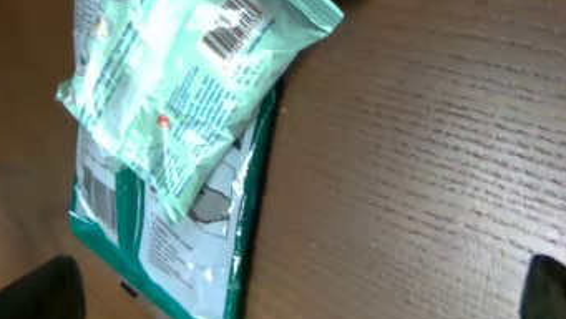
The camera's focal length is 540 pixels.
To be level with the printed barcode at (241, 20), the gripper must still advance 4.1 inches.
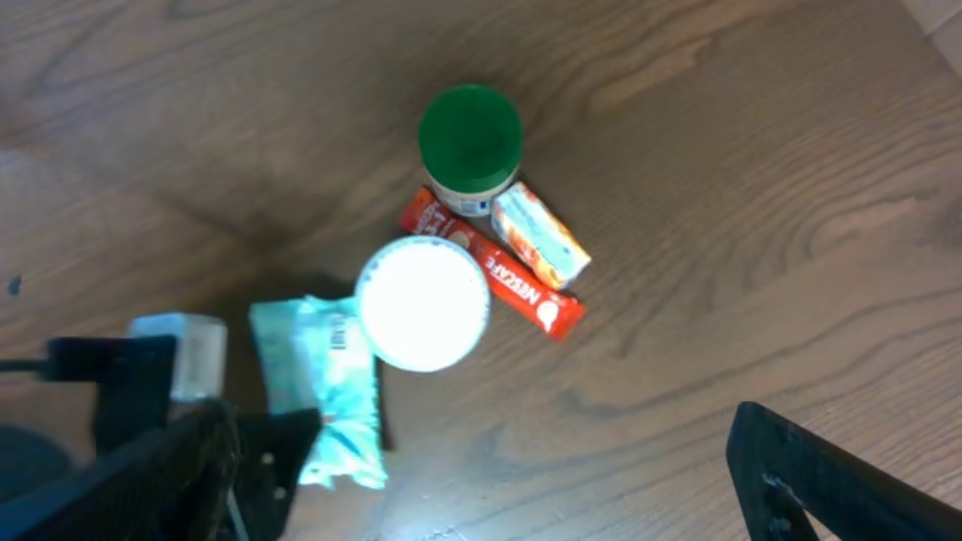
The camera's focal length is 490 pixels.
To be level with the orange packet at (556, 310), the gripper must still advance 9.3 inches.
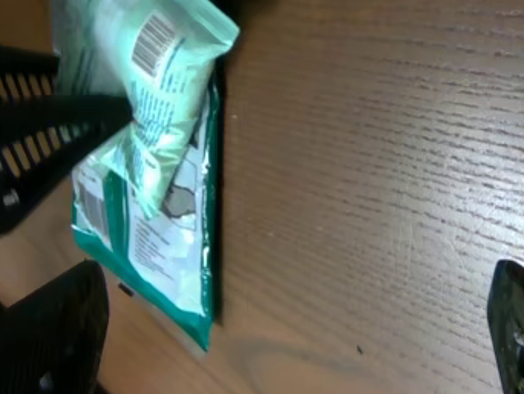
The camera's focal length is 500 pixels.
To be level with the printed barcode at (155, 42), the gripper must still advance 4.6 inches.
